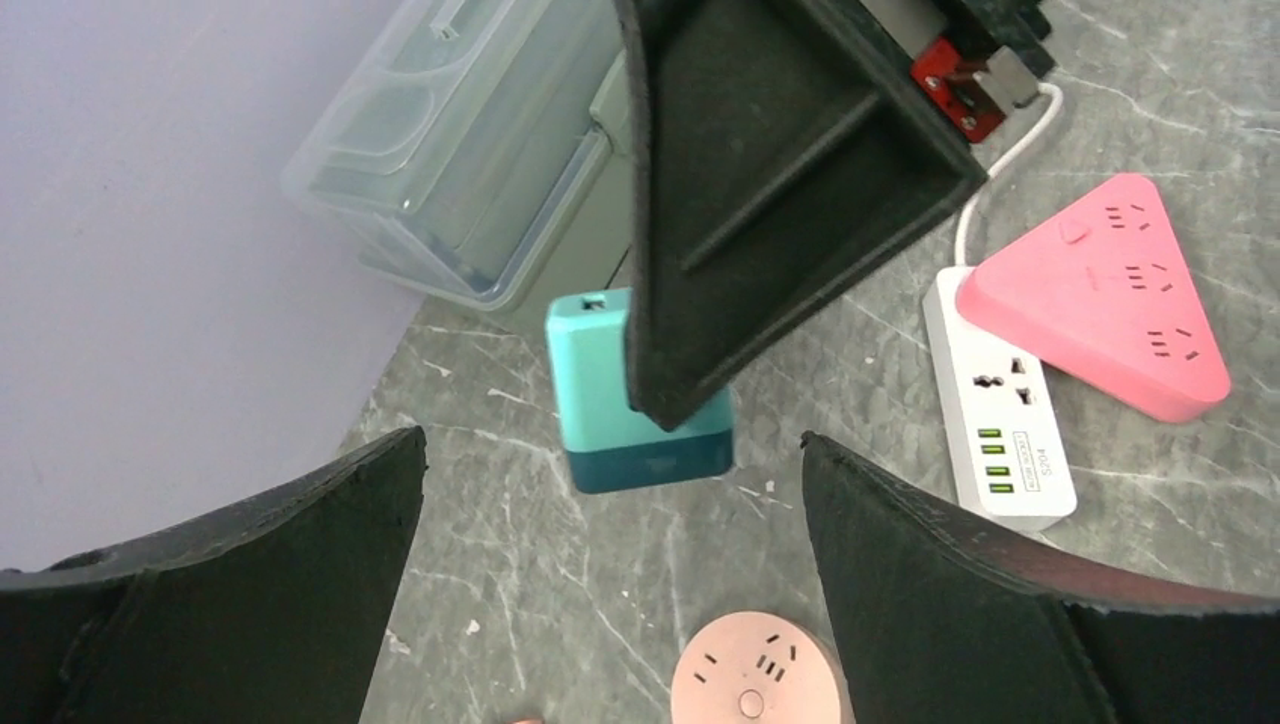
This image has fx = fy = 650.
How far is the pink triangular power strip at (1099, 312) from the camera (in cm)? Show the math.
True size: about 12.8 cm
Edge pixels: (1042, 225), (1171, 422)
Size in the image = sqrt((1171 - 1042)^2 + (422 - 225)^2) = 235 px
Distance = focal length * true size / size in the image = 650 * 12.8 / 235 = 35.4 cm
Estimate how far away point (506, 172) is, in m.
0.484
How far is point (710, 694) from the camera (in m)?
0.381
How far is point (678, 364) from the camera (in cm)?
14.0
